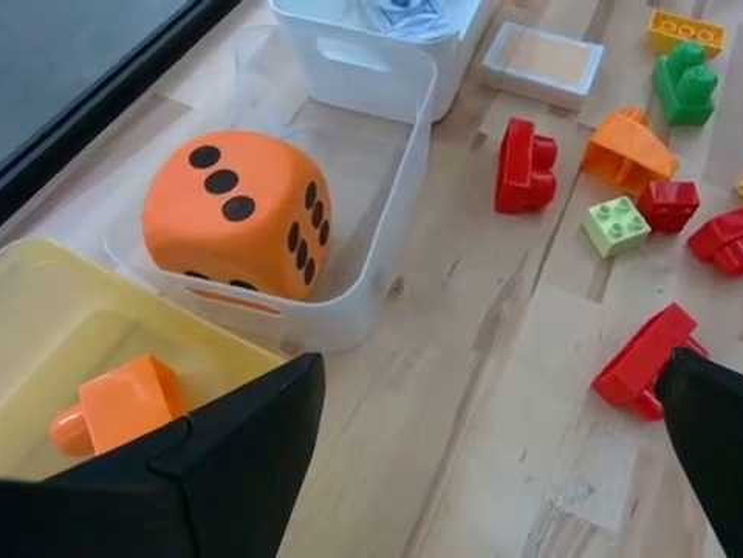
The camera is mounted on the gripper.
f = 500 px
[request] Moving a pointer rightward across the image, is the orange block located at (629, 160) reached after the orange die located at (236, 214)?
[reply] yes
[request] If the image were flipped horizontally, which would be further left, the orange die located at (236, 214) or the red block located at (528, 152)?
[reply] the red block
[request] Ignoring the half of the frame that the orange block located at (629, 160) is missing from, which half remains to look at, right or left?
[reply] right
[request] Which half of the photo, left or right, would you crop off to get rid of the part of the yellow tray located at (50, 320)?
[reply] left
